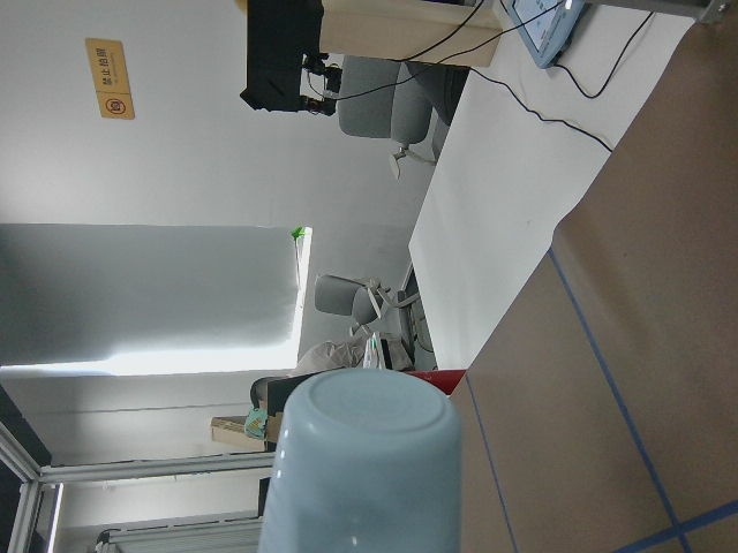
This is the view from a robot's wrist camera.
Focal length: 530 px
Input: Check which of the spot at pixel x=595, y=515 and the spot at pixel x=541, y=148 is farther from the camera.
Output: the spot at pixel x=541, y=148
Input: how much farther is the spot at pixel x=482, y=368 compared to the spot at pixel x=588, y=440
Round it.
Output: 0.32 m
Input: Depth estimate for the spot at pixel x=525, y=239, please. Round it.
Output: 1.08 m
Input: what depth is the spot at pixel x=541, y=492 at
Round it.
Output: 0.83 m
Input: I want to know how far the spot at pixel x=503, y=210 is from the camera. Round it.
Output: 1.16 m
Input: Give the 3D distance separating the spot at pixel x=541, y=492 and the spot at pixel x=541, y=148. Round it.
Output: 0.61 m
